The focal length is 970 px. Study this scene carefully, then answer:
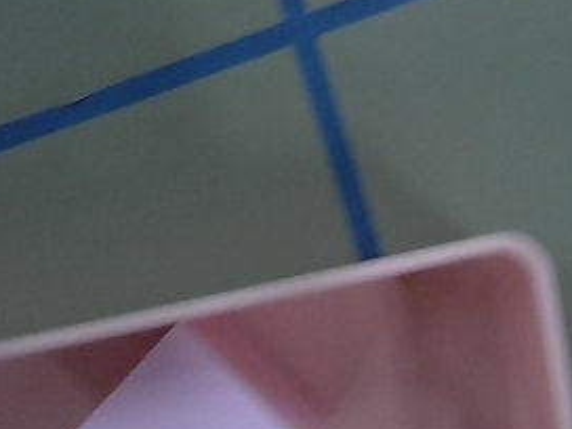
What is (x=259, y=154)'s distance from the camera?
0.392 metres

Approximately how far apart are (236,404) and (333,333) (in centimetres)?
6.6

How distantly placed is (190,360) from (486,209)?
0.427ft

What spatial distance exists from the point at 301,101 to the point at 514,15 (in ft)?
0.300

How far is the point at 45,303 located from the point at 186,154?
3.28 inches

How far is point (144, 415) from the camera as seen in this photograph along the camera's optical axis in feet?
1.107

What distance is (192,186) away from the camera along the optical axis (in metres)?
0.396

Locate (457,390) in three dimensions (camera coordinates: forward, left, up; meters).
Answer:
(0.381, -0.067, -0.069)

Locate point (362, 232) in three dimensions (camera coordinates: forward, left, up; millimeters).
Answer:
(387, -31, -7)

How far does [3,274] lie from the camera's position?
40.7 centimetres

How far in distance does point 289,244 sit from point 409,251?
0.048 metres

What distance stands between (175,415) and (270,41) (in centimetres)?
15.1

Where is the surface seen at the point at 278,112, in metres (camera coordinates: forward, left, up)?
(0.390, 0.003, 0.041)

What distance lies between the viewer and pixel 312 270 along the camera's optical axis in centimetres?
39.0

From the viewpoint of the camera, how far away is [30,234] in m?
0.405

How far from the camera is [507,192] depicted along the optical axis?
37.9 cm

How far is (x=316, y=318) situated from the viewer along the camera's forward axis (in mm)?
388

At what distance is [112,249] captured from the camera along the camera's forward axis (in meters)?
0.401
